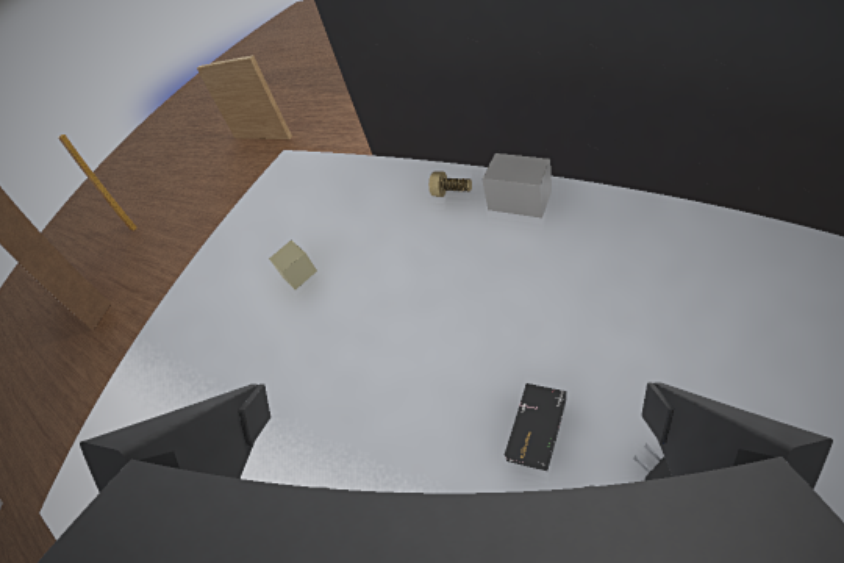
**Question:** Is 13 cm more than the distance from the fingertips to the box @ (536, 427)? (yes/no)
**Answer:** No.

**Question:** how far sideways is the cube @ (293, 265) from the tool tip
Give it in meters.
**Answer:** 0.176 m left.

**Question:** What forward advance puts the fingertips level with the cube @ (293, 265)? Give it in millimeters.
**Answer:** 357 mm.

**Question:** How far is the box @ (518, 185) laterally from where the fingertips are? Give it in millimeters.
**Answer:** 65 mm right.

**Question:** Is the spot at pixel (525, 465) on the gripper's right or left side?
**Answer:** Right.

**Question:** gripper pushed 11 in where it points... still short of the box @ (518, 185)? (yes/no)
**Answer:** Yes.

